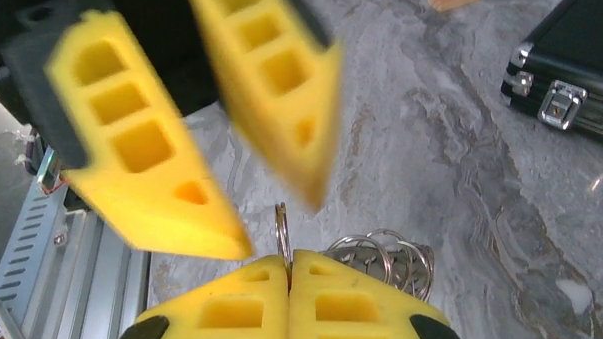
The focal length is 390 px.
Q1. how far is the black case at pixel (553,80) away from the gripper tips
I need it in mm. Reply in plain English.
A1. It's 322 millimetres.

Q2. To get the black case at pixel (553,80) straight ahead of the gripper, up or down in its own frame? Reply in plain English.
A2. It's down.

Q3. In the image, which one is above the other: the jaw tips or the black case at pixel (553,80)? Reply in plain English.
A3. In the image, the black case at pixel (553,80) is above the jaw tips.

